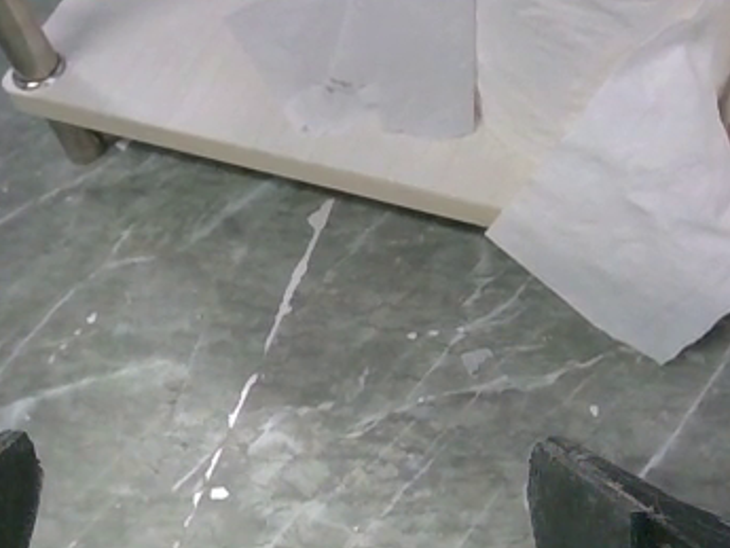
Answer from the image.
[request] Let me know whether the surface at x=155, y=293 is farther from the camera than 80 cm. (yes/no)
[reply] No.
